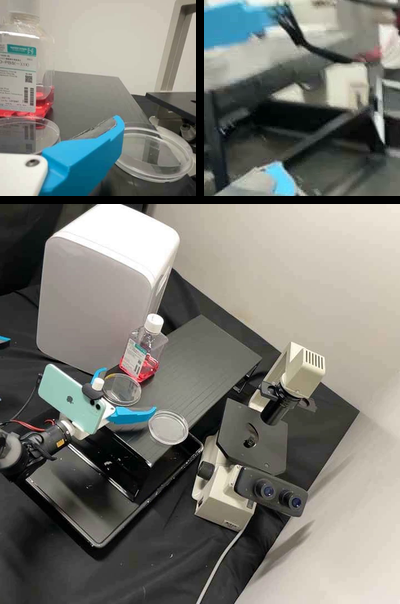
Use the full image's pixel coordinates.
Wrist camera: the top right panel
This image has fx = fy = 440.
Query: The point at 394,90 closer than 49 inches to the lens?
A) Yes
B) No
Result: A
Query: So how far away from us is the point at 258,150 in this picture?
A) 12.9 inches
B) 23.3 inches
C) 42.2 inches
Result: B
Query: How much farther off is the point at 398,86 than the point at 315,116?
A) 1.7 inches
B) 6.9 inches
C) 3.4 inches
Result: B
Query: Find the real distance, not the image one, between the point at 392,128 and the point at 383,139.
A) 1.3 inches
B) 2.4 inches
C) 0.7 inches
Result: C
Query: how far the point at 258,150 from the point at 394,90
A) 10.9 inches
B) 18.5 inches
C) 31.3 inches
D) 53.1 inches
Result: A
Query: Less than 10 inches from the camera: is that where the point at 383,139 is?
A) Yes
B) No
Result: B
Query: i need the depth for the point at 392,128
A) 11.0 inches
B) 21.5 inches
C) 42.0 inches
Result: B
